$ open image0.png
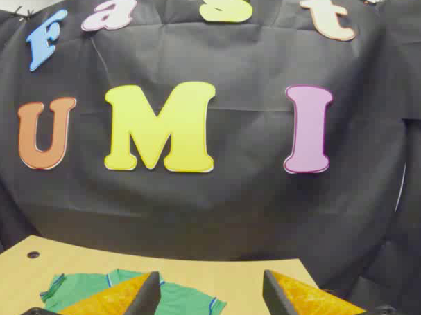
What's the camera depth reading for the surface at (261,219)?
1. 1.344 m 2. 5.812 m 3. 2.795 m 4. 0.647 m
4
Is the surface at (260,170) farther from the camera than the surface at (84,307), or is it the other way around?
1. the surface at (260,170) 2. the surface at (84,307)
1
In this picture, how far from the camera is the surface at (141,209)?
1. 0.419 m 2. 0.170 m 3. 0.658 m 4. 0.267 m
3
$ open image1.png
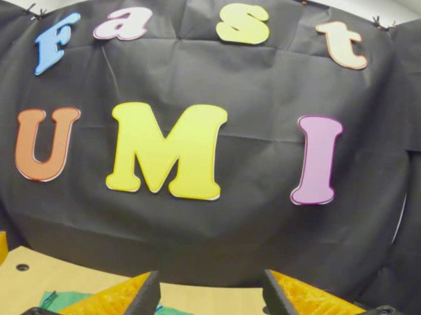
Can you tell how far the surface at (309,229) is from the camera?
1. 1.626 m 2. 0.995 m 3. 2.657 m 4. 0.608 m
4
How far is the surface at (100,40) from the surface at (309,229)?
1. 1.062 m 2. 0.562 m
1
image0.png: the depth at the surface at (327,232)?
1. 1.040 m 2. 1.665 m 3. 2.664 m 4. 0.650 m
4
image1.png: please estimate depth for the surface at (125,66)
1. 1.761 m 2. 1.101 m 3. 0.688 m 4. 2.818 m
3
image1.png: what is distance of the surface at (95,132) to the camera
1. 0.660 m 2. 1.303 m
1
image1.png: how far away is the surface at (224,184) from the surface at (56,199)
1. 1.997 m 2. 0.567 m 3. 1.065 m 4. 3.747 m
2
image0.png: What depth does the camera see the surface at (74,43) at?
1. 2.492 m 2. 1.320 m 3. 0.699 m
3
